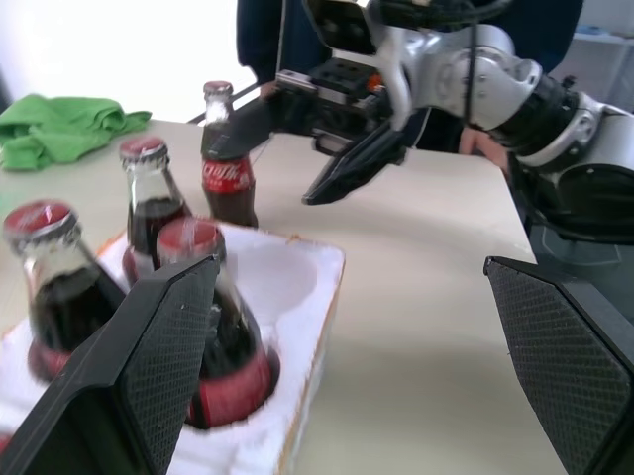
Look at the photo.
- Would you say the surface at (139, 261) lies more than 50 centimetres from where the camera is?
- No
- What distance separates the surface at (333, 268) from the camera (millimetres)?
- Roughly 281 millimetres.
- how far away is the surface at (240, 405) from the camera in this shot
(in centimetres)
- It's about 19.5 centimetres away.
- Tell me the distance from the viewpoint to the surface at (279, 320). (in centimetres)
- Approximately 24.8 centimetres.
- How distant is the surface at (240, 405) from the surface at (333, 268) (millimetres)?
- About 117 millimetres apart.
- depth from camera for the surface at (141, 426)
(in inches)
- It's roughly 2.4 inches from the lens.
